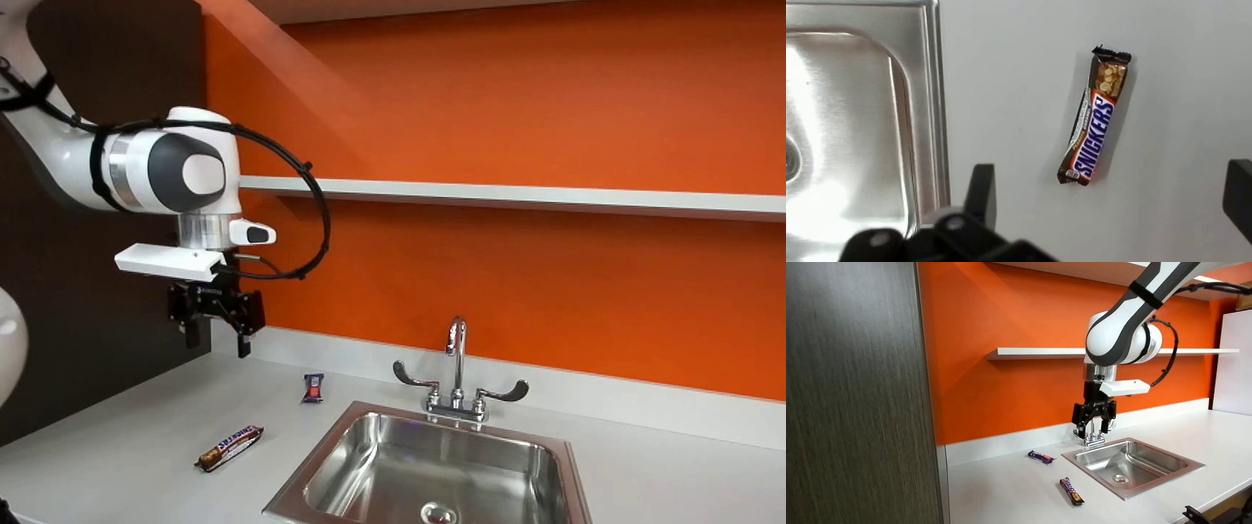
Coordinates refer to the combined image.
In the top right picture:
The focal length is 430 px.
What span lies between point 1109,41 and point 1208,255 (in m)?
0.26

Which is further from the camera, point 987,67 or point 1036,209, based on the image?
point 1036,209

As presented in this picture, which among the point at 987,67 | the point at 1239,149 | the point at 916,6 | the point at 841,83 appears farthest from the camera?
the point at 841,83

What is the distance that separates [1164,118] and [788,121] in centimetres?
41.9

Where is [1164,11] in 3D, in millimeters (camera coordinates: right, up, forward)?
(119, 98, 352)

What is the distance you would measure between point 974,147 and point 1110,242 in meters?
0.18

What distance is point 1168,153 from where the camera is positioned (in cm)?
40.5

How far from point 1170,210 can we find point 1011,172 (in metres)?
0.17

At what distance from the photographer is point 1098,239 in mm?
446

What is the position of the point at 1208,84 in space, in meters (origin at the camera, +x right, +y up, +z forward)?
(0.167, 0.041, 0.377)

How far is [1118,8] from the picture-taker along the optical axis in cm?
35.1

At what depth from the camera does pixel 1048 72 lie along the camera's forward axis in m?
0.37

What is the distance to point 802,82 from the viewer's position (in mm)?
486

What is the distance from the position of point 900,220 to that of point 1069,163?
0.864 ft

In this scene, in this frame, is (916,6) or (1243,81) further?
(1243,81)

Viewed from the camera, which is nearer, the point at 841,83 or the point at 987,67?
the point at 987,67

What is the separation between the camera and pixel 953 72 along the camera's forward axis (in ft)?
1.23

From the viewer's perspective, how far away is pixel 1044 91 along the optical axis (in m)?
0.38

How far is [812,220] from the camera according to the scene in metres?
0.56

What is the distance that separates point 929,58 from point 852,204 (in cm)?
27.1

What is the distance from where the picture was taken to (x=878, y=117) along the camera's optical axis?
49.5cm

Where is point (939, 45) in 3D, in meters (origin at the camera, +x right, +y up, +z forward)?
(-0.066, 0.071, 0.364)

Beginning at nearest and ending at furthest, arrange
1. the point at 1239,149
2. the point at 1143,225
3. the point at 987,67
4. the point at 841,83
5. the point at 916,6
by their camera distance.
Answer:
the point at 916,6 → the point at 987,67 → the point at 1239,149 → the point at 1143,225 → the point at 841,83
